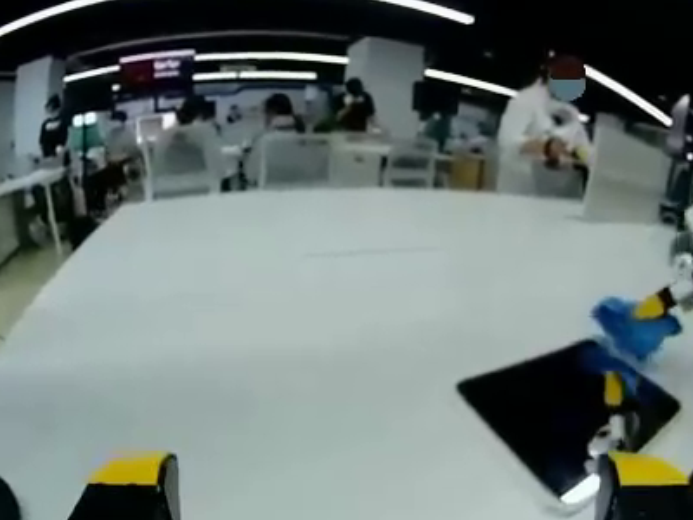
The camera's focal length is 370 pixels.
Q: What is the true 3D distance from the point at 520,267 to the cloth located at 636,326?
A: 31.4cm.
Q: Depth-wise, which is further back, the point at 116,305 or the point at 520,267?
A: The point at 520,267.
Q: Could you check if the cloth located at 636,326 is closer to the camera than 27cm?
A: No.
Q: Of the two, the point at 115,446 and the point at 451,364, which one is farther back?
A: The point at 451,364.
Q: Give me the range from the camera to the point at 278,101.
A: 225.3cm.
